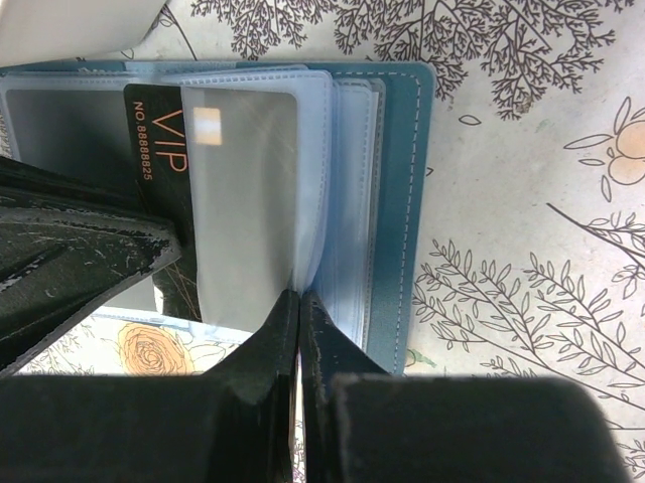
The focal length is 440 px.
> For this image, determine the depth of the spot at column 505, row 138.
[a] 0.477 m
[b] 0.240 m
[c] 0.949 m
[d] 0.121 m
[d]
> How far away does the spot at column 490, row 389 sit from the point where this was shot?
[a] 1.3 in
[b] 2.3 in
[a]
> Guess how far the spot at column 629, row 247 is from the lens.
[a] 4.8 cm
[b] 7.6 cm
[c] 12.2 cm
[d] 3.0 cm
[c]
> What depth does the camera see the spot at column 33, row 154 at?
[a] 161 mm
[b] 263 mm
[a]
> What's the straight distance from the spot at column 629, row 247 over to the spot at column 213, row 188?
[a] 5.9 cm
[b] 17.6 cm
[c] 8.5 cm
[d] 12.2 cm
[d]
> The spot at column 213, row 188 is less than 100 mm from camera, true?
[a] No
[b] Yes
[a]
